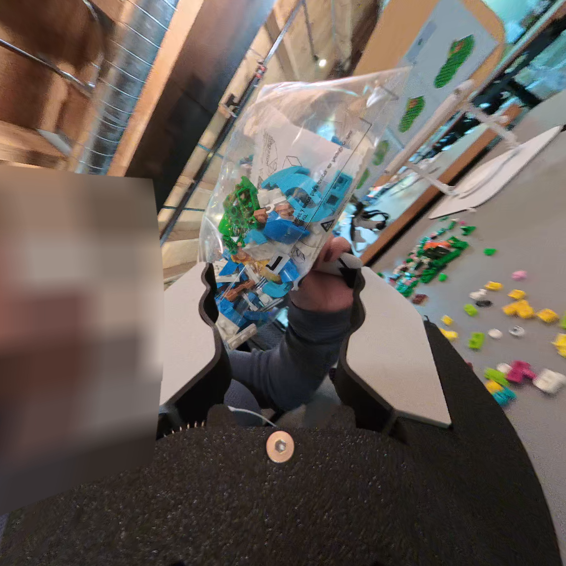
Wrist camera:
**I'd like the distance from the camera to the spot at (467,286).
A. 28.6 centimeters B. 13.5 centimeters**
A

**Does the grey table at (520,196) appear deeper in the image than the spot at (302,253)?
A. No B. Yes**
B

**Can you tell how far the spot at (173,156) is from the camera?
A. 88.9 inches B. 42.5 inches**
A

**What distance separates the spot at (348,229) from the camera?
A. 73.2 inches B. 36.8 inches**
B

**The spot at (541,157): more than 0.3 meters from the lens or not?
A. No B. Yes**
B

